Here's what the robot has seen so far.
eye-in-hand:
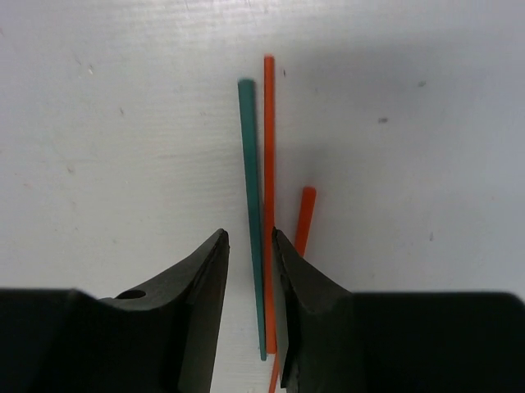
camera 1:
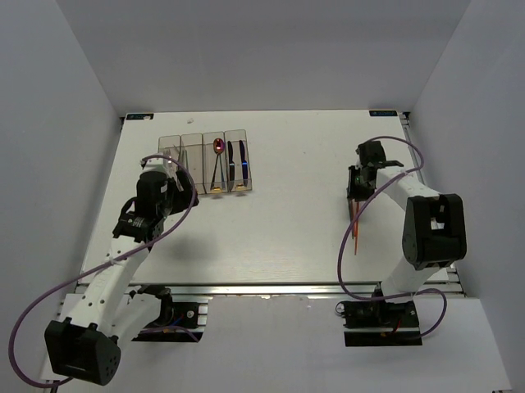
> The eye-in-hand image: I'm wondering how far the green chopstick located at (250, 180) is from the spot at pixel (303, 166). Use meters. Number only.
0.029
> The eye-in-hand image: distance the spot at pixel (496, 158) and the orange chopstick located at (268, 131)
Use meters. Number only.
0.113
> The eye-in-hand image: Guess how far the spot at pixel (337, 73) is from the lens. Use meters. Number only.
0.144
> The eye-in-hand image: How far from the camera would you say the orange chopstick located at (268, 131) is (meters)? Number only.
0.157
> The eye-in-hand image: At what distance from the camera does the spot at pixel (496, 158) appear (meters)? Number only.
0.156
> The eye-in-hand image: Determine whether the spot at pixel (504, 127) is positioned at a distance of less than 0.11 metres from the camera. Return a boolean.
false
